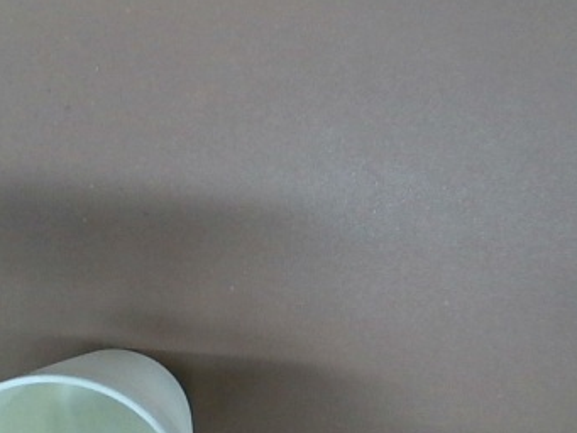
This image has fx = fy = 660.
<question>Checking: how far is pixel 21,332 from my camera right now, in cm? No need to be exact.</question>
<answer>Pixel 21,332 sits about 24 centimetres away.</answer>
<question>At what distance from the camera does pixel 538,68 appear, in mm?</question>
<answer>Maybe 248 millimetres.</answer>
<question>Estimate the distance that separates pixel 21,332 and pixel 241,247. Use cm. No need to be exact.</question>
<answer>Roughly 9 centimetres.</answer>
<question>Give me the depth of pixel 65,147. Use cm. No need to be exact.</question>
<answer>I'd estimate 24 centimetres.</answer>
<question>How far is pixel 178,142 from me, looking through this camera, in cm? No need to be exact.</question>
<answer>Approximately 24 centimetres.</answer>
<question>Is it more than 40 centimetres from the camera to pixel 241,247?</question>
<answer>No.</answer>
